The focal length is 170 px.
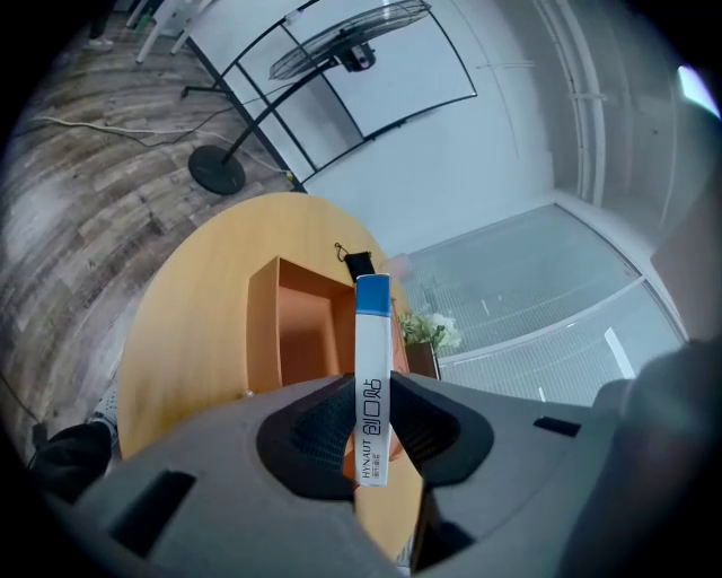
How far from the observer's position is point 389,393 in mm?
94

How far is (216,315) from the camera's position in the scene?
0.12 metres

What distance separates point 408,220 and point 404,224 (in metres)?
0.05

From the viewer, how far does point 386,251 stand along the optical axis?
171.6cm

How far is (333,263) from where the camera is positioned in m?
0.32

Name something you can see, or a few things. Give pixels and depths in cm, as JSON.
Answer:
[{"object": "bandage box", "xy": [373, 338], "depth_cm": 9.8}, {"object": "open orange box", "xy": [297, 329], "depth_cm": 19.4}]

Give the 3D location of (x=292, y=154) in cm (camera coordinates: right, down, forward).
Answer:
(-65.2, -121.0, 122.9)

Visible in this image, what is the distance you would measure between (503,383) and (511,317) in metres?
0.37

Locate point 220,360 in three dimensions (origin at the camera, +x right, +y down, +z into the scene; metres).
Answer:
(-0.121, 0.060, 0.111)

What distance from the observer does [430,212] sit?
4.691 ft

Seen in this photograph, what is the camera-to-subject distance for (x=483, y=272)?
3.552ft

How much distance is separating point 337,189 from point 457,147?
3.628 feet

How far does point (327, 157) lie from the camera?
117.4 centimetres

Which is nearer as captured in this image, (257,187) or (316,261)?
(316,261)

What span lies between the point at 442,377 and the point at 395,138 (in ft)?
5.68

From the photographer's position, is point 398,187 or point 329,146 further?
point 398,187

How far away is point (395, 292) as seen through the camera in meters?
0.66

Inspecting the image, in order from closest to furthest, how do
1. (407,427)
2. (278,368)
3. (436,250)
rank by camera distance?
(407,427) < (278,368) < (436,250)
